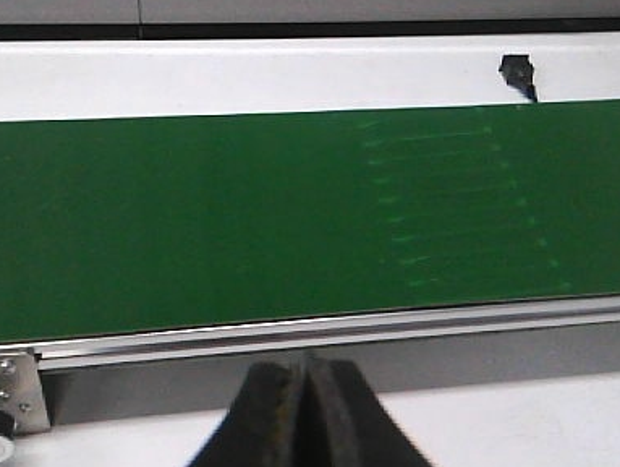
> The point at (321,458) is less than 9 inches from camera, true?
Yes.
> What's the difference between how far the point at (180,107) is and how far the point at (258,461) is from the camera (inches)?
Around 19.0 inches.
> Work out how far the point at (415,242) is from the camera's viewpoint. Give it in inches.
Around 15.9 inches.
